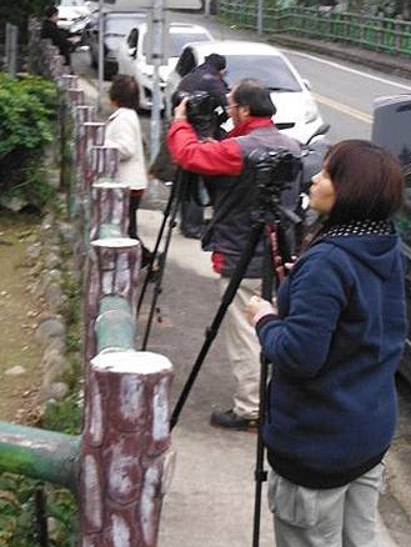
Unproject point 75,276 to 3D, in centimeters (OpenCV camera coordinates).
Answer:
(-82, 2, 704)

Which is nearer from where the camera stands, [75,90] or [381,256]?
[381,256]

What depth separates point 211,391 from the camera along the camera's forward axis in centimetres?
620

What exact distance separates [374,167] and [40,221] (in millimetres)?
7276

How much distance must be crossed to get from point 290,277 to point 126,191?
1.88 m

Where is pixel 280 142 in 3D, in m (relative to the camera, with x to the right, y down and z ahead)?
(0.35, -0.61, 5.15)

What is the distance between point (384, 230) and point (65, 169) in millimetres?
7299

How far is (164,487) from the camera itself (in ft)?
7.27

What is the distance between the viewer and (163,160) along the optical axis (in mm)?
7604

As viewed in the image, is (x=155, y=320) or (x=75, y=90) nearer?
(x=155, y=320)

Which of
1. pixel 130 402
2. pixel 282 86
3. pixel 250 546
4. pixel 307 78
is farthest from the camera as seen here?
pixel 307 78

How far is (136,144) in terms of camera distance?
7.40m

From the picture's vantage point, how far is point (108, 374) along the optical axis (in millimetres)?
2082

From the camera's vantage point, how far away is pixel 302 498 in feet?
9.98

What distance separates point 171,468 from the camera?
7.90 ft

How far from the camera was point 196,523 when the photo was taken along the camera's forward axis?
15.1 ft

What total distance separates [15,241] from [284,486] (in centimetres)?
661

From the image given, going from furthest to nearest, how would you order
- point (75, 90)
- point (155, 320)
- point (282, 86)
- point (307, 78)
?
point (307, 78) → point (282, 86) → point (75, 90) → point (155, 320)

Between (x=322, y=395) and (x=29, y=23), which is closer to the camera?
(x=322, y=395)

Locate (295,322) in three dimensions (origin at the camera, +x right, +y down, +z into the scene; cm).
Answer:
(24, 13, 291)

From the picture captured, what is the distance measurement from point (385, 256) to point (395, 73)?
25753 mm

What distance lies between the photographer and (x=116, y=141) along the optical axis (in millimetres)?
7316

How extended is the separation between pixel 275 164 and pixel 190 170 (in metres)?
1.26
